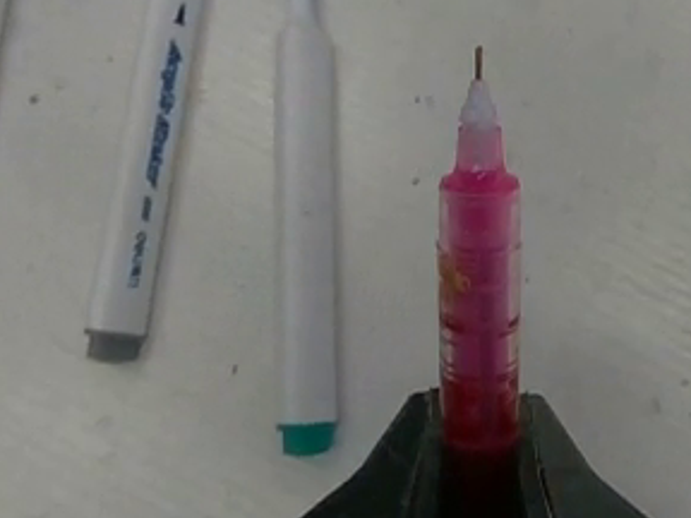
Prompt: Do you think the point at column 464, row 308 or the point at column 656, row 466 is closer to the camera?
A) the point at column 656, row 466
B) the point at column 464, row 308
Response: B

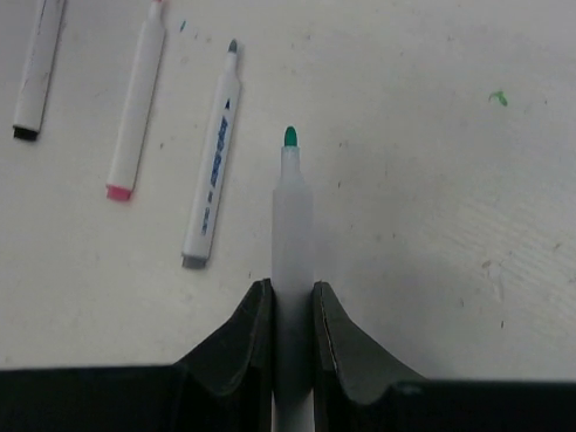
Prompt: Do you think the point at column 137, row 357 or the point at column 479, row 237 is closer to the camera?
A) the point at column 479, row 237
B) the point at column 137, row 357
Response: A

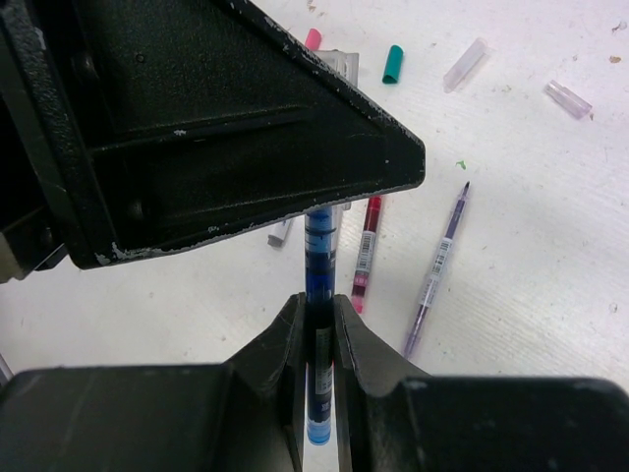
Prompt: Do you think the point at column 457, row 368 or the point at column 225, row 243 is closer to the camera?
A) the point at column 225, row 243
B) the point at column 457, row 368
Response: B

